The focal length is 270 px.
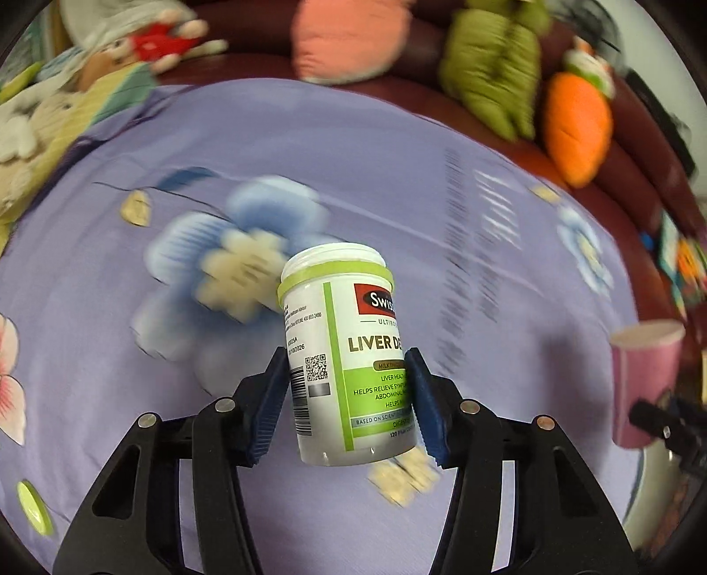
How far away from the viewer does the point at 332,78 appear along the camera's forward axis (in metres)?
0.448

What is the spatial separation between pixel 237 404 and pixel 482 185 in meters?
0.302

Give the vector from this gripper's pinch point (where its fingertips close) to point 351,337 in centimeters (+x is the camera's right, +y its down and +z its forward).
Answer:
(0.3, -1.7, -3.4)

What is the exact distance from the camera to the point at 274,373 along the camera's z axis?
0.094 meters

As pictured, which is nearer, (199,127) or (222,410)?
(222,410)

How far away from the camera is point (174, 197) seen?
0.638 feet

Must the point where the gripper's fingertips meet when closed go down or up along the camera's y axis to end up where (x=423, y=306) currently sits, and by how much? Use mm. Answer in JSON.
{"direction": "up", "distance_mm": 22}

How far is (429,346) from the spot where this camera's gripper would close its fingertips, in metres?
0.070

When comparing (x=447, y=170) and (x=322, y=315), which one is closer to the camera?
(x=322, y=315)

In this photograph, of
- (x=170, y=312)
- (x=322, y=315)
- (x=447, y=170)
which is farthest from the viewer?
(x=447, y=170)

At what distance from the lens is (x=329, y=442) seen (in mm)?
85

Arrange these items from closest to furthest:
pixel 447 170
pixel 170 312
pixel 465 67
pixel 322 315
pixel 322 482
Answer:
pixel 322 315 < pixel 322 482 < pixel 170 312 < pixel 447 170 < pixel 465 67

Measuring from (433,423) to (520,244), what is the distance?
236 mm

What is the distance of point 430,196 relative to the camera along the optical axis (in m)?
0.233

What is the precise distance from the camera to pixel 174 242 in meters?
0.176

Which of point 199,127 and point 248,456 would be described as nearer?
point 248,456

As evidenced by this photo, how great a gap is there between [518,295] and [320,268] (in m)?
0.190

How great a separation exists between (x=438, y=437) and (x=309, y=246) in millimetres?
149

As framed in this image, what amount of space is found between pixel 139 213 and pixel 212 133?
0.119 metres

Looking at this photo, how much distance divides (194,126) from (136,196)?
0.112m

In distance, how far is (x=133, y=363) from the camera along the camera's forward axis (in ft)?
0.437

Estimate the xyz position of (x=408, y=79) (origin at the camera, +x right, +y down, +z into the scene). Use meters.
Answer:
(0.160, -0.531, 0.530)

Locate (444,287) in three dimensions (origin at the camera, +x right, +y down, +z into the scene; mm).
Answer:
(74, -1, 194)

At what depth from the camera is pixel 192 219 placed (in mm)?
186

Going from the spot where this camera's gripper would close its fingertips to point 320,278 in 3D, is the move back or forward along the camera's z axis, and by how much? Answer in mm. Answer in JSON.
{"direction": "back", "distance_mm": 24}

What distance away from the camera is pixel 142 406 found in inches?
4.83

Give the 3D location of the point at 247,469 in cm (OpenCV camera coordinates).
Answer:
(-5.5, 10.3, 12.1)
